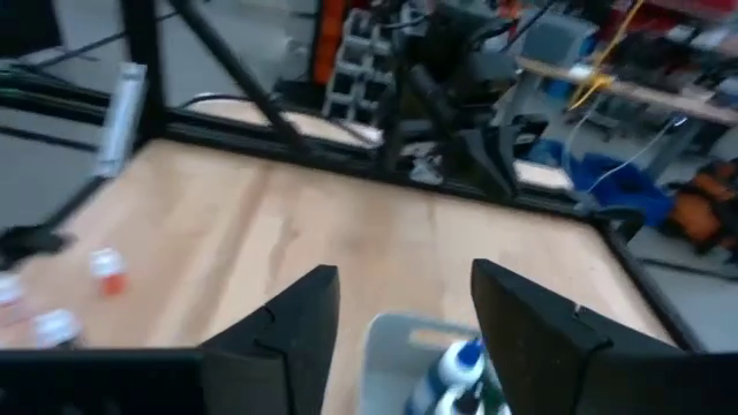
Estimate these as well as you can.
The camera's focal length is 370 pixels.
Input: If the gripper's fingertips are the origin and the axes are the camera's (x forward, y right, z down), what are the blue-capped bottle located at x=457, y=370's coordinates in cm?
Output: [14.4, 4.8, 9.1]
